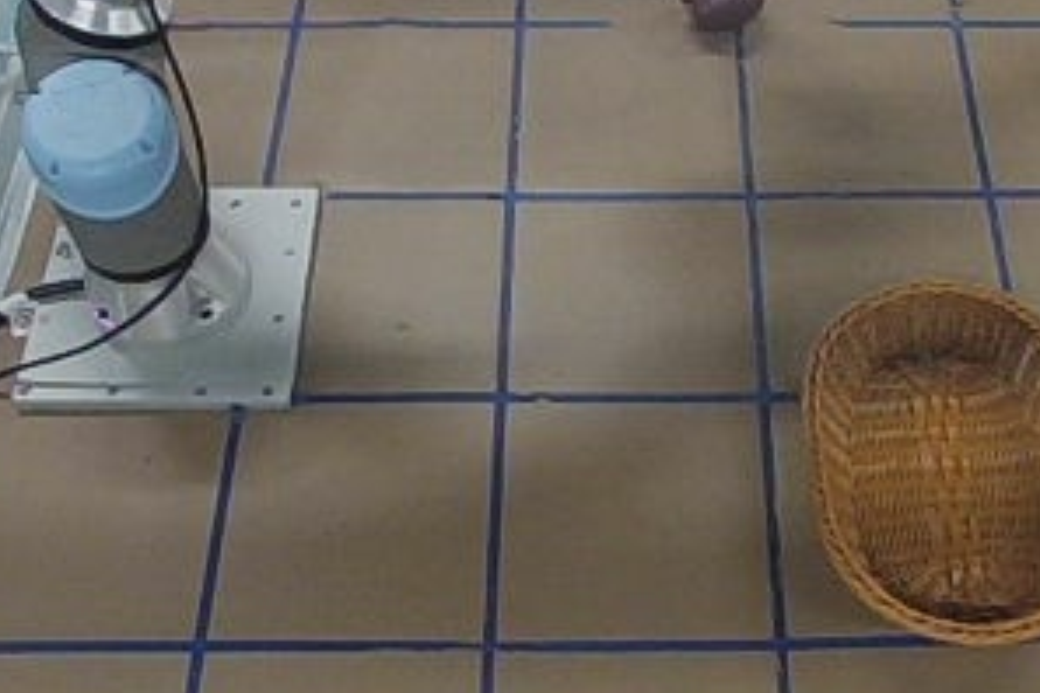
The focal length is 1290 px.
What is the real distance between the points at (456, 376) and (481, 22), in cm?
46.3
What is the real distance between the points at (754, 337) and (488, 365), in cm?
25.0
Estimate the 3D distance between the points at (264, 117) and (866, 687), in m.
0.847
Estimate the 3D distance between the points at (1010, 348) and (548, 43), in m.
0.603
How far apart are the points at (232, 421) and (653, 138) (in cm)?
51.2
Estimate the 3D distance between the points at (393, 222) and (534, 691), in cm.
51.1
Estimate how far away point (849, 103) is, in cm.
135.6
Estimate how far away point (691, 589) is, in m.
1.084
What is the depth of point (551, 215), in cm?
128.4
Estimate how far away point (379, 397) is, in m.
1.182
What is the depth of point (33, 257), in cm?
125.6
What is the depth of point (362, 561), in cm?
110.1
